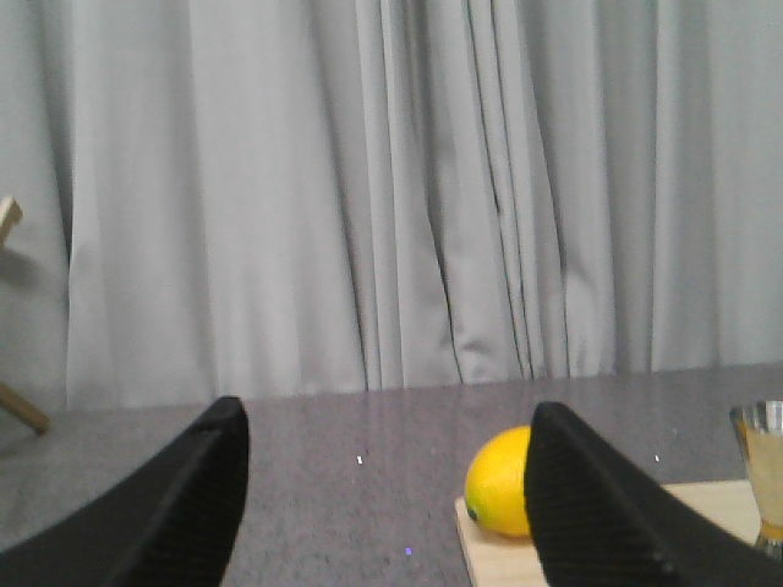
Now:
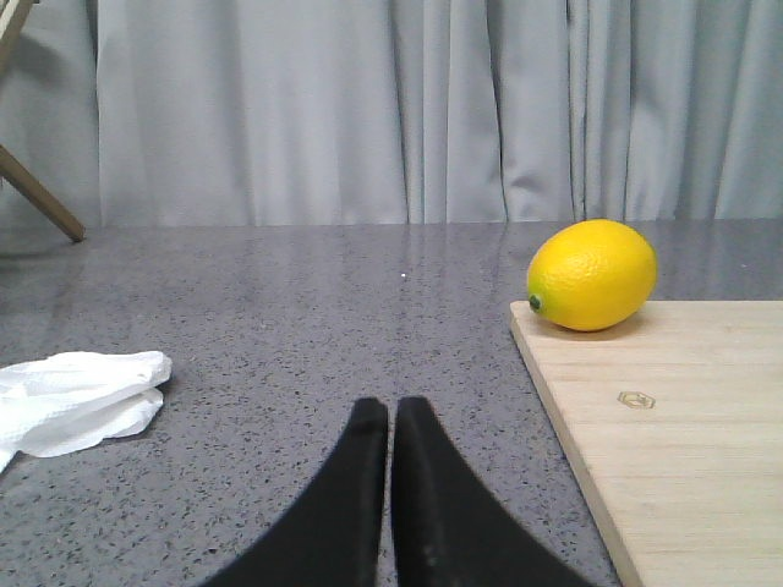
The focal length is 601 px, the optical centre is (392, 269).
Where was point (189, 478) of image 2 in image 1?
out of view
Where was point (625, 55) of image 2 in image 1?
[551, 232]
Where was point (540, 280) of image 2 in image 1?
[475, 494]
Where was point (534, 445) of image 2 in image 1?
out of view
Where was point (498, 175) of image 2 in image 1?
[449, 340]
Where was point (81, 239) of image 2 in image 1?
[44, 430]
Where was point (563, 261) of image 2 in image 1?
[493, 471]
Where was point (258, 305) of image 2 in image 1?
hidden
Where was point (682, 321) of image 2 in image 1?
hidden
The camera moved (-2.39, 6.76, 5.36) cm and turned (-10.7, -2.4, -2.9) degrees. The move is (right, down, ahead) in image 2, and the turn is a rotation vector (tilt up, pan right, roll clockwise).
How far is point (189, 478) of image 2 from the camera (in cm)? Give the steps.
In image 1: out of view, so can't triangulate
Depth ≈ 28.7 cm
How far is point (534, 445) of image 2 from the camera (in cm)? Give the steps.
In image 1: out of view, so can't triangulate
Depth ≈ 30.7 cm
